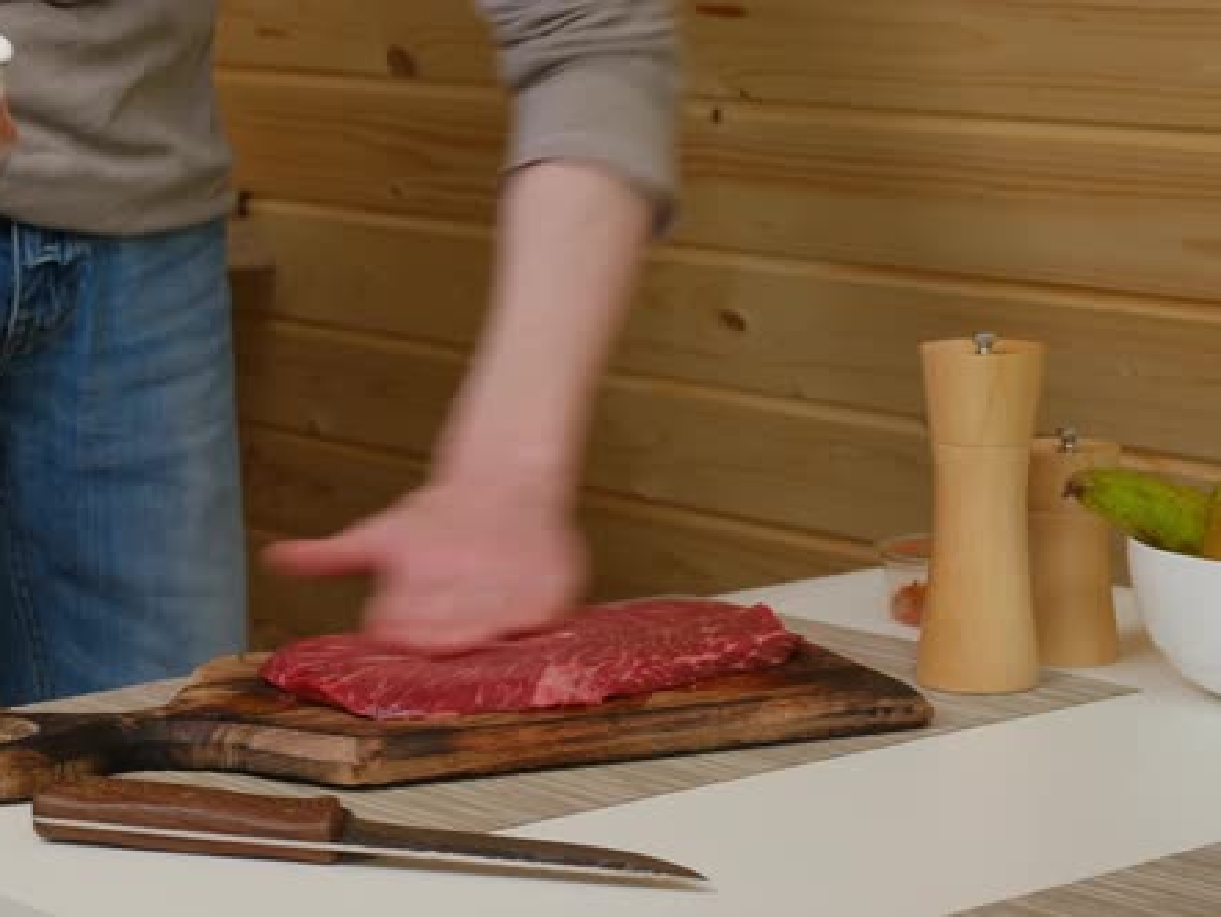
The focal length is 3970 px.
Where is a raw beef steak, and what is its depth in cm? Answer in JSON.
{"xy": [540, 661], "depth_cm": 177.6}
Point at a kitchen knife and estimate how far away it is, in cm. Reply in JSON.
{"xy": [305, 832], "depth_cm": 160.9}
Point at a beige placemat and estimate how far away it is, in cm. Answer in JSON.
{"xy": [647, 777], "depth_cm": 173.7}
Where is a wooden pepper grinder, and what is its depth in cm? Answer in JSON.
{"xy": [979, 515], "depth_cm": 190.6}
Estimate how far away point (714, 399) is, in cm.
255.9
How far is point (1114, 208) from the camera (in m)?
2.255
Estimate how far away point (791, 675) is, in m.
1.823
